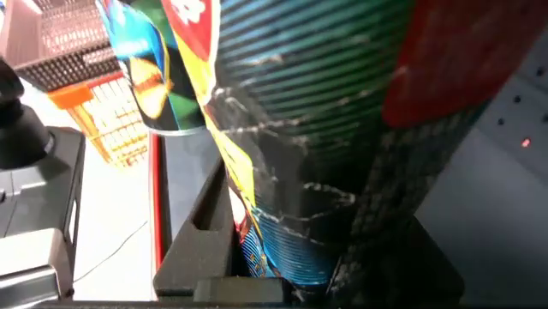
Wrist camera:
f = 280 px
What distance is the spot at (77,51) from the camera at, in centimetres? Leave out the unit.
54.2
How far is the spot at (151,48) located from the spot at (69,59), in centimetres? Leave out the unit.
53.8
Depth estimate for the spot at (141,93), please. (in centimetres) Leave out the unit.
15.9
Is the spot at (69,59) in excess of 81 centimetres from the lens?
no
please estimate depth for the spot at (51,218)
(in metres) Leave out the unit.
0.360
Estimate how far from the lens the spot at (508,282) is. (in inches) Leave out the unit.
7.4
